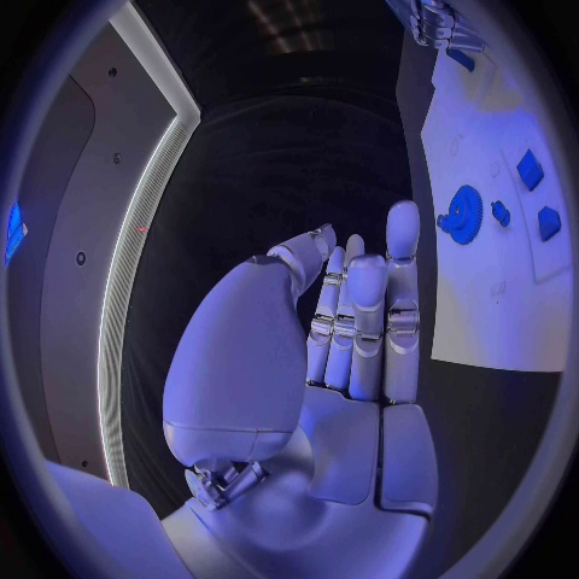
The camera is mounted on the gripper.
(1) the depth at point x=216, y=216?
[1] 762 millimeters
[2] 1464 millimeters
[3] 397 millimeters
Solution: 1
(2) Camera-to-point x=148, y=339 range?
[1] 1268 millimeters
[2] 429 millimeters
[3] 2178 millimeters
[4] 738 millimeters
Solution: 4
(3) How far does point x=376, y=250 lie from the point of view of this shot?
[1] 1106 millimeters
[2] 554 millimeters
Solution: 2
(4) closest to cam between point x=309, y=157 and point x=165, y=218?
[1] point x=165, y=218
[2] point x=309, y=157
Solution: 2
